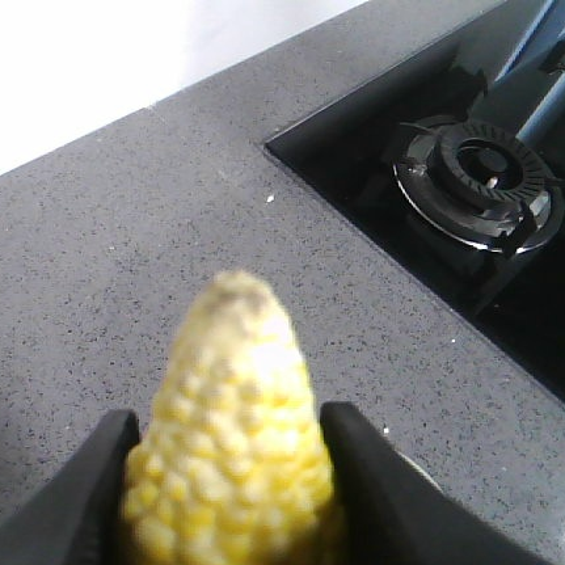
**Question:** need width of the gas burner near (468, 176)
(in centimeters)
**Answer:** about 16.4 centimeters

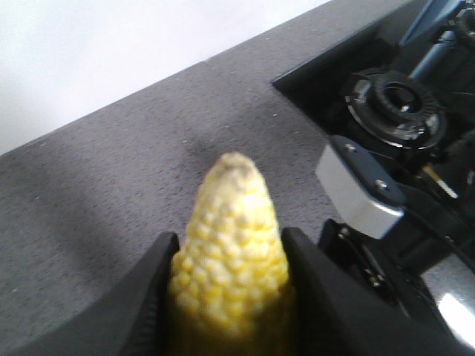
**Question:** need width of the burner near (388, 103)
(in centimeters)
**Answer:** about 17.7 centimeters

